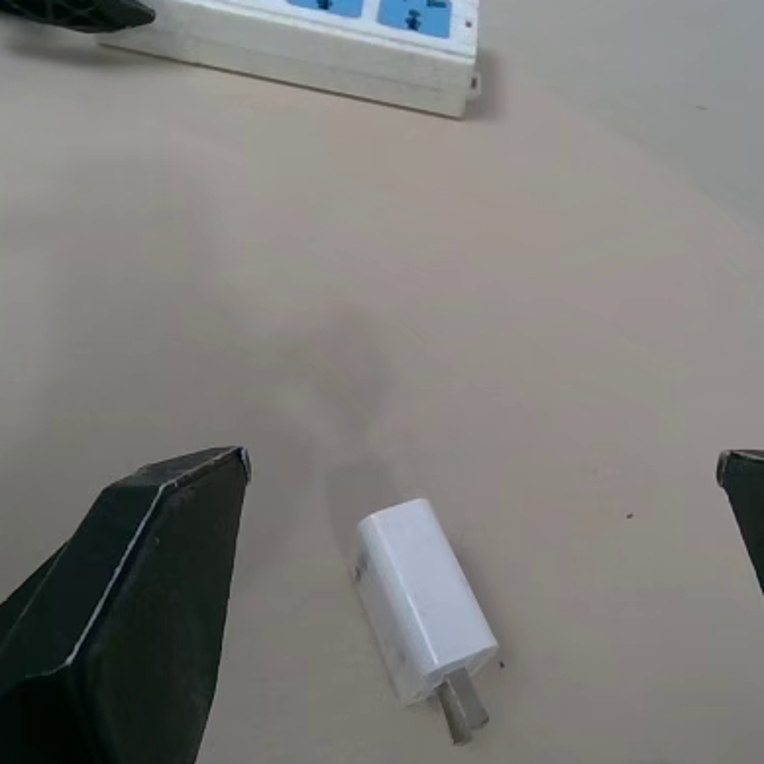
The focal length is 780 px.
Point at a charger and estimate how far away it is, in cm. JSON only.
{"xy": [421, 600], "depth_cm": 21.0}
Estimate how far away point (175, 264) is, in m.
0.30
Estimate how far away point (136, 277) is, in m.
0.29
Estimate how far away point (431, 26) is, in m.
0.36
